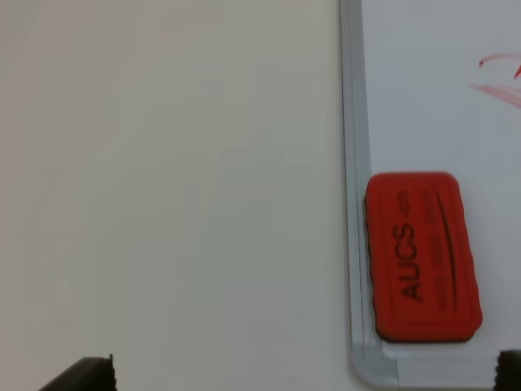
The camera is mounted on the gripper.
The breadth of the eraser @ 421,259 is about 6cm.
